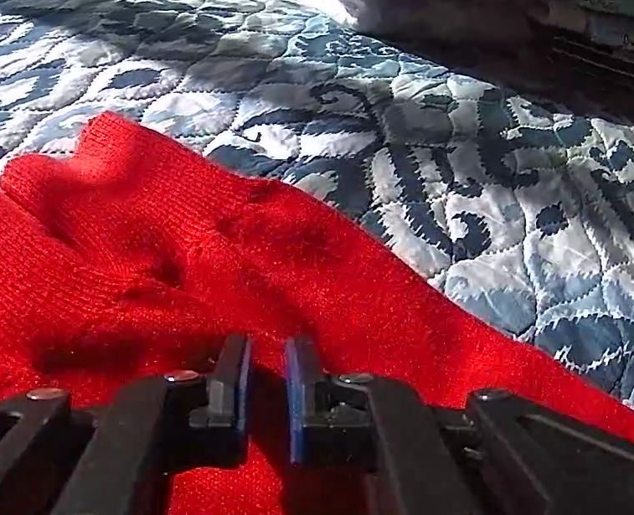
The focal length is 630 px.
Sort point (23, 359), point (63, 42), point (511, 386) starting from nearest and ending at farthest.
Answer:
point (23, 359), point (511, 386), point (63, 42)

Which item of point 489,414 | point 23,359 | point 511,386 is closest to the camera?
point 489,414

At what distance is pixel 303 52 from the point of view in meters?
0.447

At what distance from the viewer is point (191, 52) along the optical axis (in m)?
0.393

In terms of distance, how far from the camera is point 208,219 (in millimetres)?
218

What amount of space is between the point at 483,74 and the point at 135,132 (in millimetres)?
352

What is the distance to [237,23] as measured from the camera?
1.497 ft

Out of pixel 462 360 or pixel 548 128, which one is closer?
pixel 462 360

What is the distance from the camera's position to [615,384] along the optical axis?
24.0 cm

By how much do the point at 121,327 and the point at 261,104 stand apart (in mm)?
219

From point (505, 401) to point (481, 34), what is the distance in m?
0.517

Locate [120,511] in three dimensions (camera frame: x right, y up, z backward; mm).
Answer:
(-21, -29, -64)

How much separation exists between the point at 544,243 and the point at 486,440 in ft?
0.791

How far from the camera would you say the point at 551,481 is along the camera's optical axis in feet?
0.231

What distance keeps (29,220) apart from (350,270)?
112mm

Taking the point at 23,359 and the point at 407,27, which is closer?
the point at 23,359

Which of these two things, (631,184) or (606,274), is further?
(631,184)

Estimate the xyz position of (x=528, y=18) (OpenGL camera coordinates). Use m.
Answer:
(0.207, 0.225, -0.548)

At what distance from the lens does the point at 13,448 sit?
0.240 feet

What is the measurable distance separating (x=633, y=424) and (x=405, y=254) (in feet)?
0.404

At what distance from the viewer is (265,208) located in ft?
0.740

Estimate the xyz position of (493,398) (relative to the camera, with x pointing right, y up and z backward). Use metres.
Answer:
(0.029, -0.023, -0.099)

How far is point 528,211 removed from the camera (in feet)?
1.084
